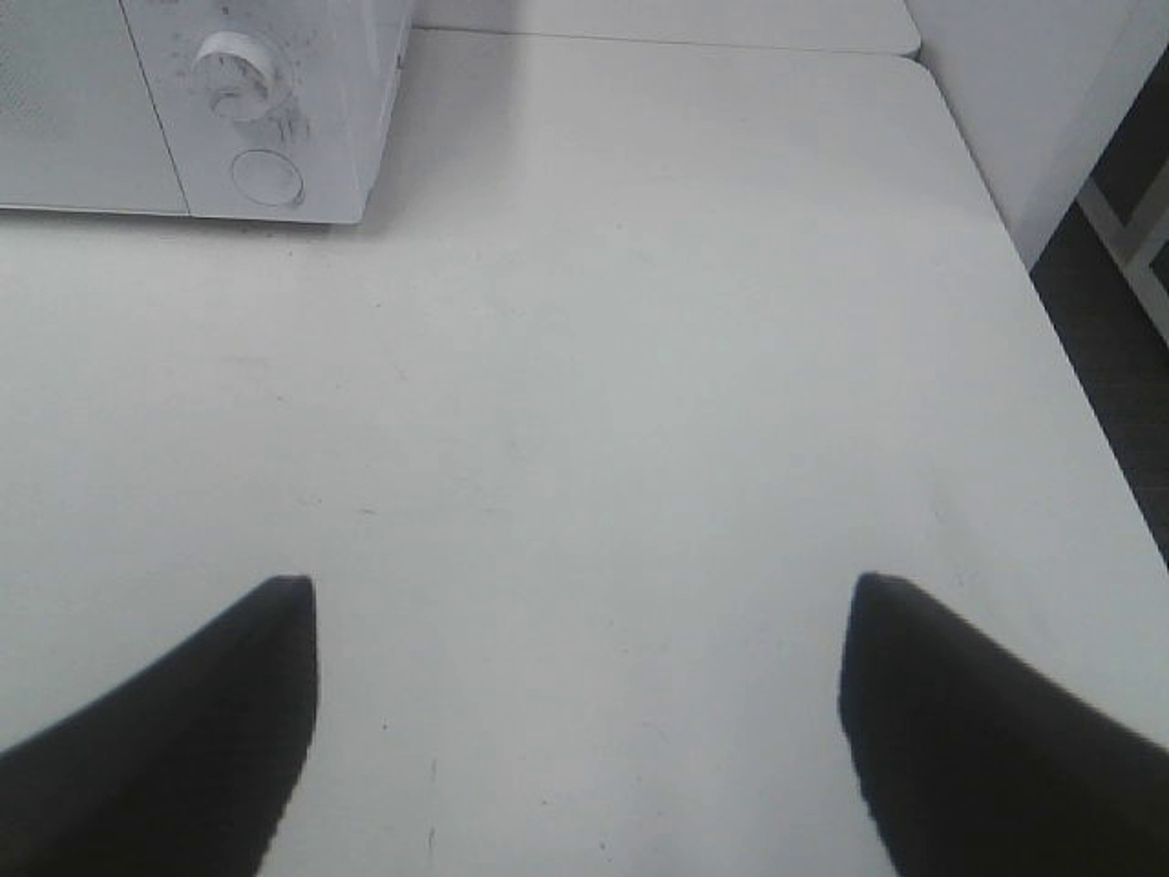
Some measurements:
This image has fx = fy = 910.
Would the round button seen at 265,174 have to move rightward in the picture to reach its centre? yes
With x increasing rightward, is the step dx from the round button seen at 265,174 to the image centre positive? yes
